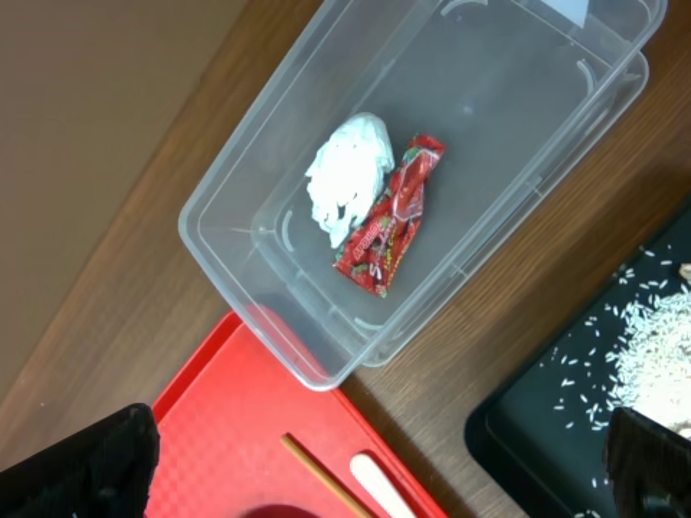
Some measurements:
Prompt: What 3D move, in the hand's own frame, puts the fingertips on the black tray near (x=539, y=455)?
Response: Right 4.7 inches, down 8.4 inches, forward 7.4 inches

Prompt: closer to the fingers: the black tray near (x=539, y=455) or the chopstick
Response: The black tray

